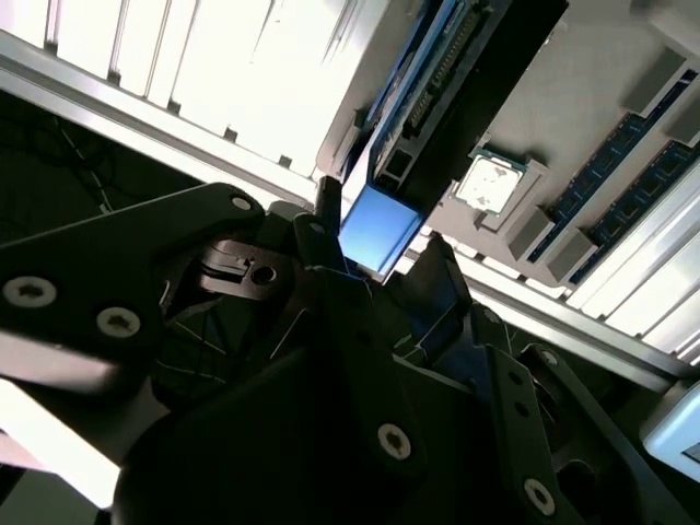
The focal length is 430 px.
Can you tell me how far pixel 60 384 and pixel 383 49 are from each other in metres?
0.251

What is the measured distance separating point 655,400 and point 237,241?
43.4 cm

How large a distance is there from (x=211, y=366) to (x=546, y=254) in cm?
145.2

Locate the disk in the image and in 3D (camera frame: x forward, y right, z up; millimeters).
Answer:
(377, 232), at (144, 10, 9)

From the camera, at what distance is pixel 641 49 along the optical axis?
0.244 m

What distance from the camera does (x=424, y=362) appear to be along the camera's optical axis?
123mm

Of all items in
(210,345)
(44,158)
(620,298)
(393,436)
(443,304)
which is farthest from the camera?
(210,345)

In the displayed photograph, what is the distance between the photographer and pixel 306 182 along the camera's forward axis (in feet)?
0.996

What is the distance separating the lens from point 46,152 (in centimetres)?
117.5

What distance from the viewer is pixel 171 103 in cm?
28.2

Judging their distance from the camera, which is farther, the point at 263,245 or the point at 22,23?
the point at 22,23

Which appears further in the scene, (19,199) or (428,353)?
(19,199)

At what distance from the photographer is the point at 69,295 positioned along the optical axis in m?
0.064

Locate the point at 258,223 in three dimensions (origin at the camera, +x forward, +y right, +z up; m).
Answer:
(0.106, -0.022, 0.009)

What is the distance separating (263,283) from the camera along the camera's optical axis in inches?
4.18

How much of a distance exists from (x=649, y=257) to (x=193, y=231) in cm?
34.4

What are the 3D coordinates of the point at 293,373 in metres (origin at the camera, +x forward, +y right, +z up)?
(0.077, -0.010, -0.020)

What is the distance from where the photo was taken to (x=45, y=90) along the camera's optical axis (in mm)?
278
